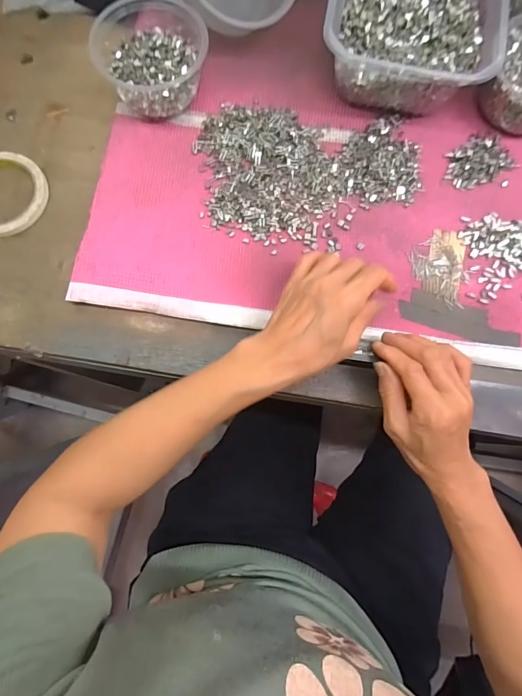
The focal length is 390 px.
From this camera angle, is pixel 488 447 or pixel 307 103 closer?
pixel 307 103

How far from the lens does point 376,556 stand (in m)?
0.472

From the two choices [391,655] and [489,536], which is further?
[391,655]

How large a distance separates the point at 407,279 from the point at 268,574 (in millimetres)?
341

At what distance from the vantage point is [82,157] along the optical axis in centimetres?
43.6

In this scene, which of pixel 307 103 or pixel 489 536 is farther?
pixel 307 103

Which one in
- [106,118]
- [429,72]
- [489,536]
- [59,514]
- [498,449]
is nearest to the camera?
[59,514]

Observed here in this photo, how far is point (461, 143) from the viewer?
43.9cm

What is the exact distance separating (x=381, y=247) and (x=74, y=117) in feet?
1.247

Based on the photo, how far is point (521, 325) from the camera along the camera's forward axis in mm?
401

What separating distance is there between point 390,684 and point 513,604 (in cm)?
12.5

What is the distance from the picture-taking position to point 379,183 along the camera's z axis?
1.385 feet

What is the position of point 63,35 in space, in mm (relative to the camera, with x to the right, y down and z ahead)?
(-242, -382, 469)

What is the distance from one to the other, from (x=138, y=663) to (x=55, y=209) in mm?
419

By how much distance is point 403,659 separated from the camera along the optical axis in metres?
0.430

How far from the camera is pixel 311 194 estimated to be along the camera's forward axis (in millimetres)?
421

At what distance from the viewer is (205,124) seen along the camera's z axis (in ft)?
1.432

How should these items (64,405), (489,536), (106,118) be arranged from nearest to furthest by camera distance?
(489,536) < (106,118) < (64,405)

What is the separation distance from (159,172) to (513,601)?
520mm

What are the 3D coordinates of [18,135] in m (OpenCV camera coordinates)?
(-0.279, -0.245, 0.440)

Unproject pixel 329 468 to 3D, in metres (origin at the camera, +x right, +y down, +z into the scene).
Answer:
(0.182, 0.321, 1.037)

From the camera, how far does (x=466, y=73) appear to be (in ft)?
1.250

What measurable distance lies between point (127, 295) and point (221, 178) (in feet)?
0.536
